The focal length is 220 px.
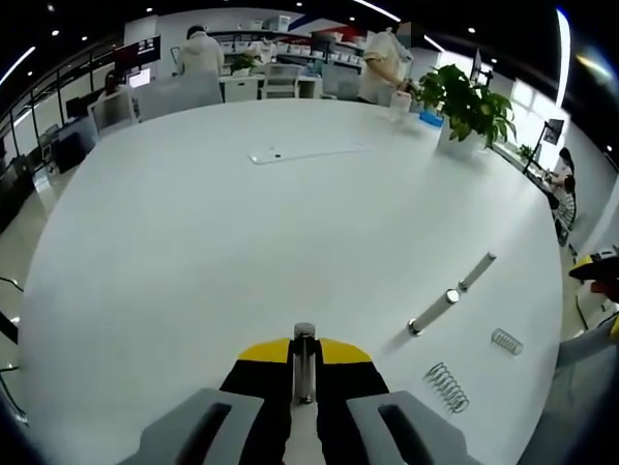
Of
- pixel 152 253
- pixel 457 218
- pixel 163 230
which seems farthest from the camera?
pixel 457 218

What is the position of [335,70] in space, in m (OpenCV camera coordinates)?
(0.297, -1.820, 1.960)

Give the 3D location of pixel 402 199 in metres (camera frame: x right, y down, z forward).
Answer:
(0.149, -0.054, 0.327)

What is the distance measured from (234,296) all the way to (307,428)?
0.12 m

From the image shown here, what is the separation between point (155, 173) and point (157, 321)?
285 mm

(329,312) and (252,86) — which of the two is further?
(252,86)

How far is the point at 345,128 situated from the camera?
575 mm

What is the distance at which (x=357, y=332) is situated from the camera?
16.4cm

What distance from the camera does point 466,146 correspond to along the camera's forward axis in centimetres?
57.6

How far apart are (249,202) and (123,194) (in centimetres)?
23.2

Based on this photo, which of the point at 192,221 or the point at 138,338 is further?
the point at 192,221

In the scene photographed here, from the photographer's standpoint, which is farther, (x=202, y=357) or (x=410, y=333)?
(x=410, y=333)

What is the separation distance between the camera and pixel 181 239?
21.2cm

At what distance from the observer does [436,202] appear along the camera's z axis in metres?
0.34

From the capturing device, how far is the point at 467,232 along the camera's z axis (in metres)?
0.29

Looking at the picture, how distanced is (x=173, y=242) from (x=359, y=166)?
33.6 cm

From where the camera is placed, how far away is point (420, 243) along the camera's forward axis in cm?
25.5

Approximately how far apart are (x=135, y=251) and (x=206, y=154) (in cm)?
24.6

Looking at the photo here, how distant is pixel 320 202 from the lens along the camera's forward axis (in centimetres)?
28.8

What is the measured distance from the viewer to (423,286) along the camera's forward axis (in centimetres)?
20.6

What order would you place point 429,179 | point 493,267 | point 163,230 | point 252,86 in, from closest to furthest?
point 163,230, point 493,267, point 429,179, point 252,86

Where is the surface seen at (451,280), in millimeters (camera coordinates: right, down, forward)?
(169, 55, 216)

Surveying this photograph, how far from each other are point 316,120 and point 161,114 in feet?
2.48
